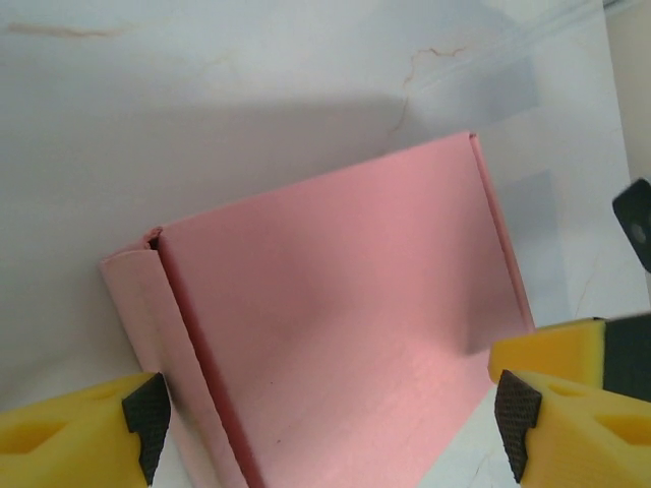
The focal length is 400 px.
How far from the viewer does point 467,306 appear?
159 mm

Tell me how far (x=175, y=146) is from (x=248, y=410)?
86 millimetres

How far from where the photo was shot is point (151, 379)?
8.7cm

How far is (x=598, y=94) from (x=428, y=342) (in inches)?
19.89

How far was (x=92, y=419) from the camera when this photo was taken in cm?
6.9

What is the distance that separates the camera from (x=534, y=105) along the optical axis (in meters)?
0.343

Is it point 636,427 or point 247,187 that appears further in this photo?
point 247,187

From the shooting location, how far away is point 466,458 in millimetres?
215

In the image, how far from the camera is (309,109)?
0.173 metres

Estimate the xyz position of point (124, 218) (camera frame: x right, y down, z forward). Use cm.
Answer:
(-6.0, -0.8, 11.9)

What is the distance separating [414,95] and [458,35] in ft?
0.268

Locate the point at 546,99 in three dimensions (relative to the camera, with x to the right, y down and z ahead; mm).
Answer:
(203, -133, 365)

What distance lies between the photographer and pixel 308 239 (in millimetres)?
113

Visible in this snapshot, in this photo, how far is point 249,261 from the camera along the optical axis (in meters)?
0.100

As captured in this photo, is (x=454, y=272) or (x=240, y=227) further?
(x=454, y=272)

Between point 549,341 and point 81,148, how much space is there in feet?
0.498

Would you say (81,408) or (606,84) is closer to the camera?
(81,408)
